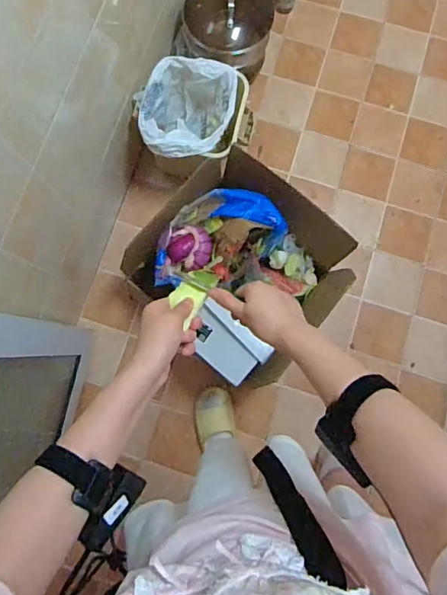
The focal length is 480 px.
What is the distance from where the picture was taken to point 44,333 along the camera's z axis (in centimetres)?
111.6

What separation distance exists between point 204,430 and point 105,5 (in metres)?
1.00

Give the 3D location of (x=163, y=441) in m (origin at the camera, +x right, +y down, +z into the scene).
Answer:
(-0.159, 0.374, 1.295)

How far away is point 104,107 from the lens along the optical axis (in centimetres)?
100.8

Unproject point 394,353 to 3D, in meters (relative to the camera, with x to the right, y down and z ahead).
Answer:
(0.463, 0.148, 1.327)

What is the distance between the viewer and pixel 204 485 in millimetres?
653

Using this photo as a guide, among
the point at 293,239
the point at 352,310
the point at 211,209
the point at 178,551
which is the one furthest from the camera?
the point at 352,310

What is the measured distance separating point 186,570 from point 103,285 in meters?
0.99

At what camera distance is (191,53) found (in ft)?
4.16

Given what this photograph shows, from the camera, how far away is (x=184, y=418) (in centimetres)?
131.2

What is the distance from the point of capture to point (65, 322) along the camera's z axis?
121.6 cm

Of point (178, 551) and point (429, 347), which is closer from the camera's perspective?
point (178, 551)

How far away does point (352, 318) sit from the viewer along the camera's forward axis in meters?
1.34

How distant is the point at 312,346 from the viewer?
0.49m

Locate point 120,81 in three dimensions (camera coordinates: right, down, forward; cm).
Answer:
(-23.7, -49.8, 104.2)

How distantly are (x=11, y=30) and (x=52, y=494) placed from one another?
0.57 m

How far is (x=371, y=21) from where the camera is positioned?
1.41 m

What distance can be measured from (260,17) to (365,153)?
0.49m

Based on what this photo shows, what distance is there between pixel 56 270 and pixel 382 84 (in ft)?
3.63

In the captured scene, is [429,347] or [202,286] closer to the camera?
[202,286]

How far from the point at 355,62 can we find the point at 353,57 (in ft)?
0.05

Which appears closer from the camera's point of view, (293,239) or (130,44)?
(130,44)

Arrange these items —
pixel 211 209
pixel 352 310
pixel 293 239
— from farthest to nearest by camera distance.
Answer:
pixel 352 310 > pixel 293 239 > pixel 211 209
